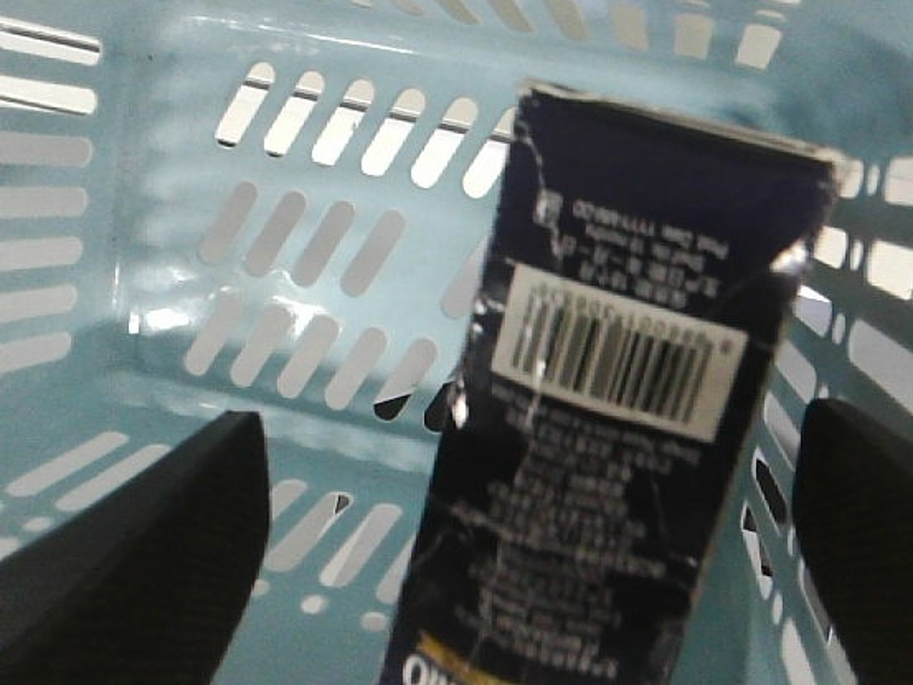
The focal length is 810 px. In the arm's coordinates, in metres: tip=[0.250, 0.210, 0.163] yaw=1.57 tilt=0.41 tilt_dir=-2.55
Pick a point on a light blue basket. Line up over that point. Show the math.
Light blue basket: at (207, 256)
Going straight down, the gripper lands at: (627, 343)
Offset right in the picture ≈ -0.149 m
Offset up in the picture ≈ 0.024 m
Picture right, in the arm's axes = (cos(yaw), sin(yaw)) = (cos(1.57), sin(1.57)) = (0.001, 1.000)
Picture up, in the arm's axes = (-sin(yaw), cos(yaw)) = (-1.000, 0.001)
Move = offset right × picture right + offset up × picture up = -0.149 × (0.001, 1.000) + 0.024 × (-1.000, 0.001) = (-0.024, -0.149) m
New position = tip + move = (0.250, 0.210) + (-0.024, -0.149) = (0.226, 0.061) m
Length of the move = √((-0.024)² + (-0.149)²) = 0.151 m
Lined up before moving (within 0.02 m)? 0.151 ≥ 0.02, so no
